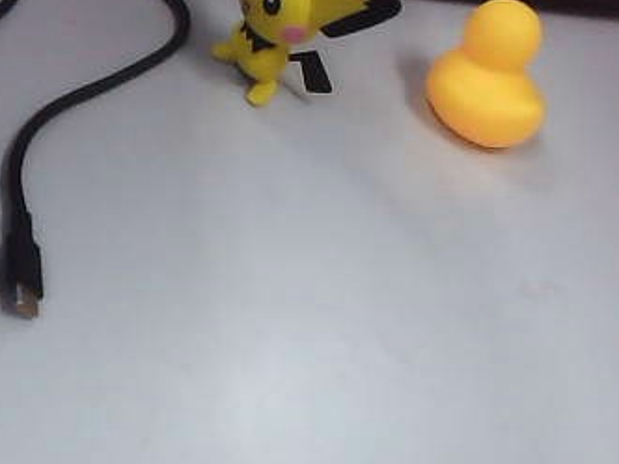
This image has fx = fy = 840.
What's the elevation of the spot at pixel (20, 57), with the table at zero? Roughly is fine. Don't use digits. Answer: zero centimetres
